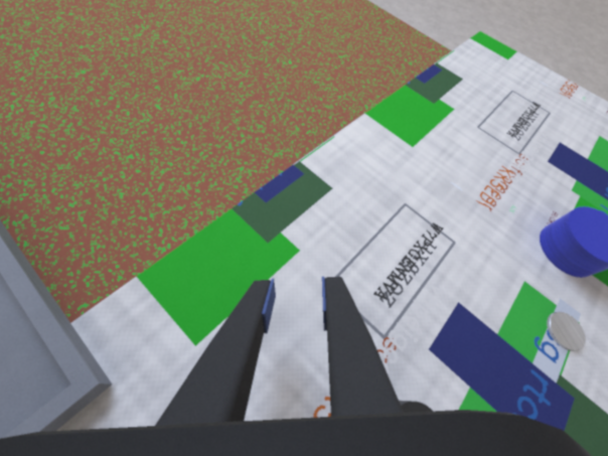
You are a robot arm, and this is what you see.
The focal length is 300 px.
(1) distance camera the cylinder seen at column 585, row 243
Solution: Close to 15.4 centimeters.
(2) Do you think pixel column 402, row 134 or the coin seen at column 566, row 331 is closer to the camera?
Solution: The coin seen at column 566, row 331, it seems.
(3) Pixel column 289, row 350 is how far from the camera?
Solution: The camera is 13.9 centimeters from pixel column 289, row 350.
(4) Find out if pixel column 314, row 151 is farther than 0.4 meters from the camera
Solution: no
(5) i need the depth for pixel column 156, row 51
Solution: Somewhere near 23.4 centimeters.
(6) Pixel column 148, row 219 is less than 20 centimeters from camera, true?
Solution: yes
